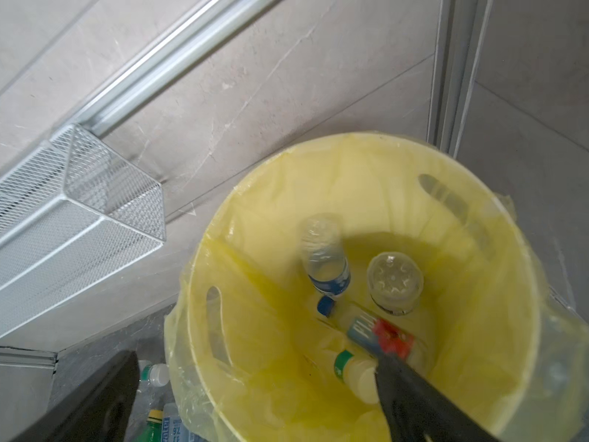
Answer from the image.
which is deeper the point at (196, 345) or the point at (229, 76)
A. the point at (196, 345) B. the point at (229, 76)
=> B.
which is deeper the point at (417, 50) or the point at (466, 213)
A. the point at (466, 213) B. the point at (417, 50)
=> B.
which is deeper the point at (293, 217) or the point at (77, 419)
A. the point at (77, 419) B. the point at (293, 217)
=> B.
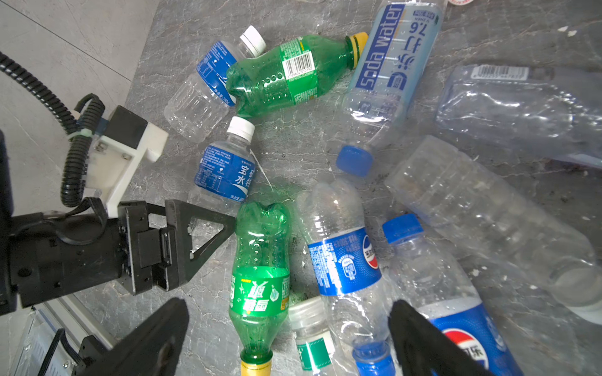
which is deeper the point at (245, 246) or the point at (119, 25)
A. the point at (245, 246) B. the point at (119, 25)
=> B.
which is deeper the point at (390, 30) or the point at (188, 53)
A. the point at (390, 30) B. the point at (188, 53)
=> B.
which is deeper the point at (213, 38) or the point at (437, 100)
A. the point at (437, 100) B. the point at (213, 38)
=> B.
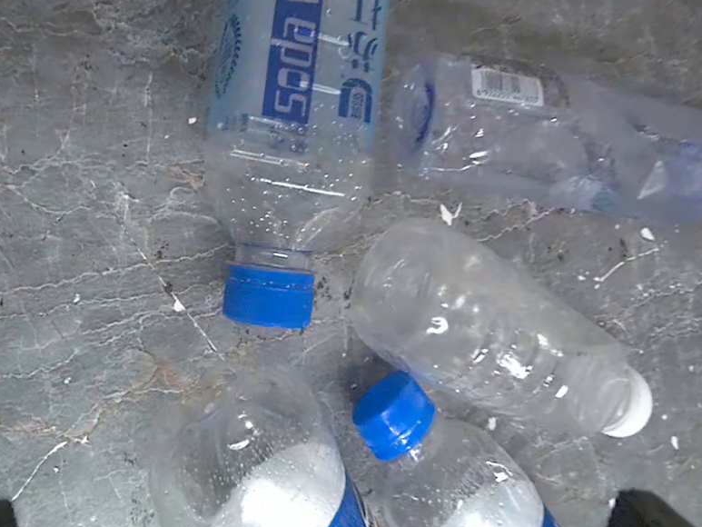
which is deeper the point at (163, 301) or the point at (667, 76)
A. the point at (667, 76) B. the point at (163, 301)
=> A.
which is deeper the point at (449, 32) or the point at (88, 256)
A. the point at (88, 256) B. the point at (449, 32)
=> B.
